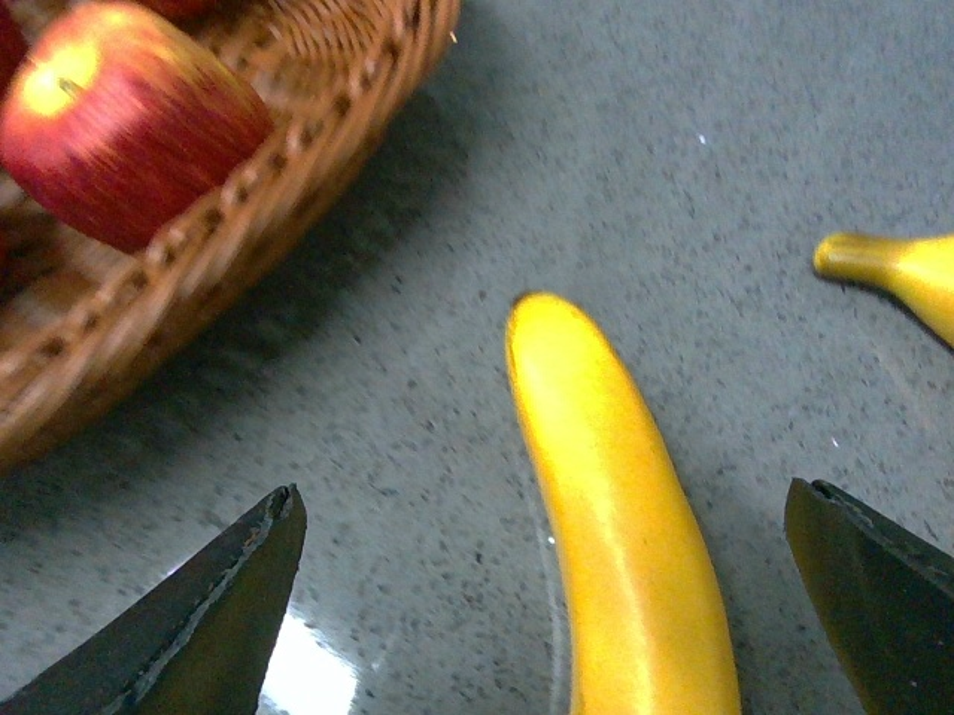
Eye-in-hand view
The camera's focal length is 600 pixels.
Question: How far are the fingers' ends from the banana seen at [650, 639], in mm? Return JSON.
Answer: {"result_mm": 58}

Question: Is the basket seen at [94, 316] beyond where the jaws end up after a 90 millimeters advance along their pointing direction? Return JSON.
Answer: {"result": false}

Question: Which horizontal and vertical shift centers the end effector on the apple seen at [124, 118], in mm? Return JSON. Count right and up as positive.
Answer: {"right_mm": -103, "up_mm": 48}

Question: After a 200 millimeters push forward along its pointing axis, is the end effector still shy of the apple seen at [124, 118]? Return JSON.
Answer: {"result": false}

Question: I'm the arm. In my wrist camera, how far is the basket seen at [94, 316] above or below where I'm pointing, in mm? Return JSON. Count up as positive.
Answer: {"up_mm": 9}

